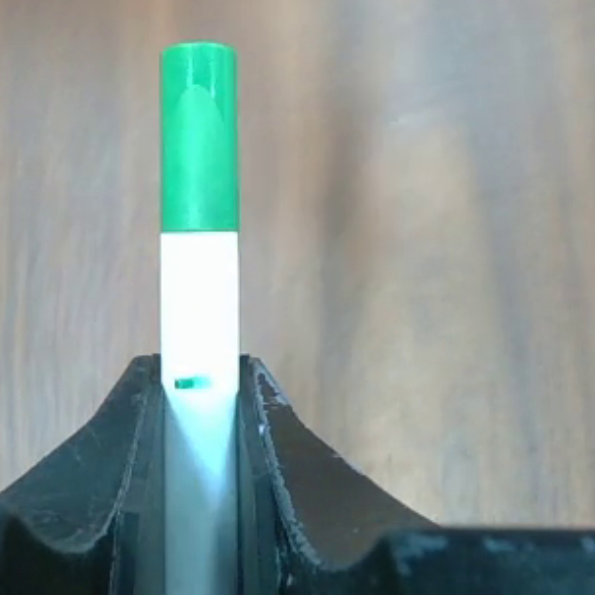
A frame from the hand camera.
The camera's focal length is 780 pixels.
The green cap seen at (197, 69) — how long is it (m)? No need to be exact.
0.03

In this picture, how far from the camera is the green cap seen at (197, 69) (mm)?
123

